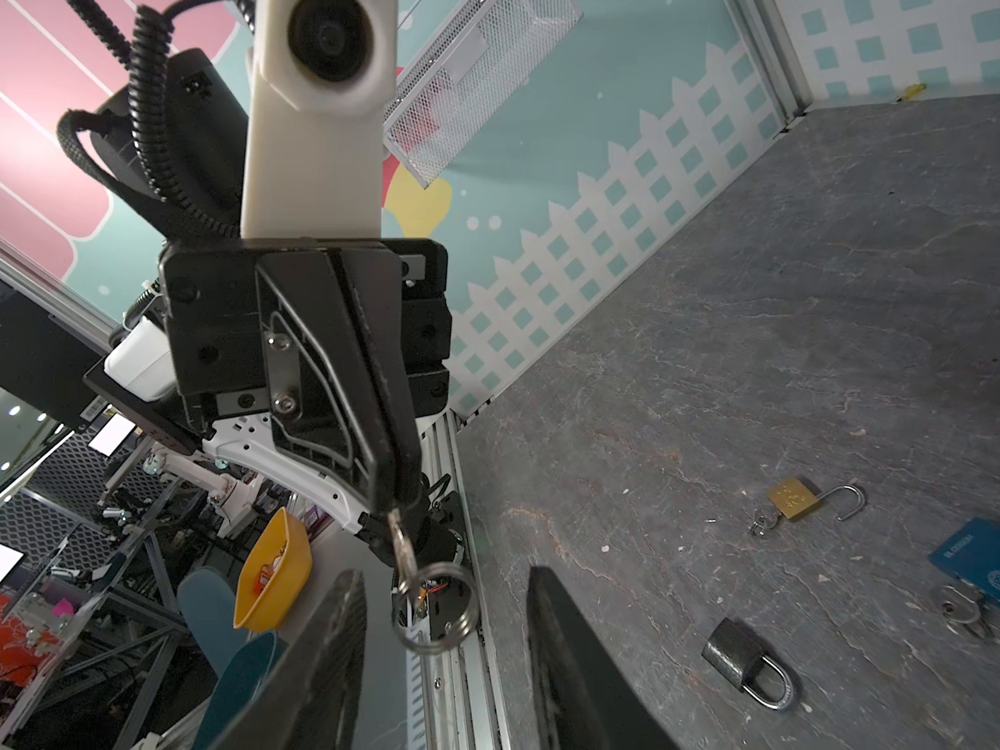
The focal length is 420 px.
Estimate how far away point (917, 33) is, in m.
0.47
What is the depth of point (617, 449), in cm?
47.9
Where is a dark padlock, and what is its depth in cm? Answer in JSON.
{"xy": [734, 652], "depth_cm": 28.8}
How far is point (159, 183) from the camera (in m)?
0.17
